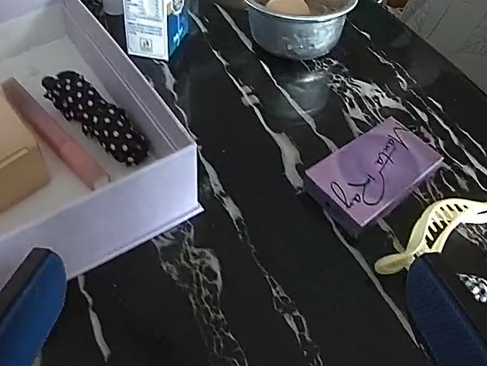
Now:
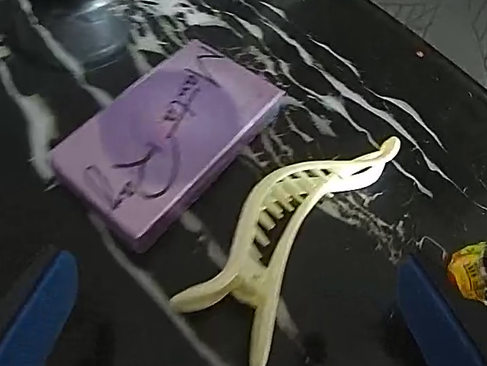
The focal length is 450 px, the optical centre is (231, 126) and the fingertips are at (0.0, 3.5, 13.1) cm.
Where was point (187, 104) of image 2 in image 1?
[389, 156]
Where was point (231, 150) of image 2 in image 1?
[411, 187]
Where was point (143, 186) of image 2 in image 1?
[365, 198]
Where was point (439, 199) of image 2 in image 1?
out of view
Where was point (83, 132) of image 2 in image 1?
[327, 161]
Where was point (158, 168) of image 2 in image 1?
[373, 189]
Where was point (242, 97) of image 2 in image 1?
[420, 157]
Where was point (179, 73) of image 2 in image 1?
[383, 137]
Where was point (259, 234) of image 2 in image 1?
[429, 234]
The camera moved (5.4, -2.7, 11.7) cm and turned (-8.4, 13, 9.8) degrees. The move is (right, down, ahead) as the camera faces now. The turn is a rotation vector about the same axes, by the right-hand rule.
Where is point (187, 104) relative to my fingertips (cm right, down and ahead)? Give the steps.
Same point in image 1: (389, 156)
Lens distortion: too large to triangulate
Depth ≈ 18.3 cm
Right of the camera = (x - centre x) * depth / focal length = (187 - 231) * 18.3 / 450 = -1.8 cm
Down from the camera = (y - centre y) * depth / focal length = (104 - 126) * 18.3 / 450 = -0.9 cm
From the fingertips = (right, down, depth) - fingertips = (-1.8, -0.9, 18.3) - (0.0, 3.5, 13.1) = (-1.8, -4.4, 5.2) cm
Would the fingertips close on that exact spot? no
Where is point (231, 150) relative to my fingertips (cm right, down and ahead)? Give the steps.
Same point in image 1: (411, 187)
Lens distortion: too large to triangulate
Depth ≈ 17.6 cm
Right of the camera = (x - centre x) * depth / focal length = (231 - 231) * 17.6 / 450 = 0.0 cm
Down from the camera = (y - centre y) * depth / focal length = (150 - 126) * 17.6 / 450 = 0.9 cm
From the fingertips = (right, down, depth) - fingertips = (0.0, 0.9, 17.6) - (0.0, 3.5, 13.1) = (0.0, -2.6, 4.5) cm
Would the fingertips close on that exact spot? no
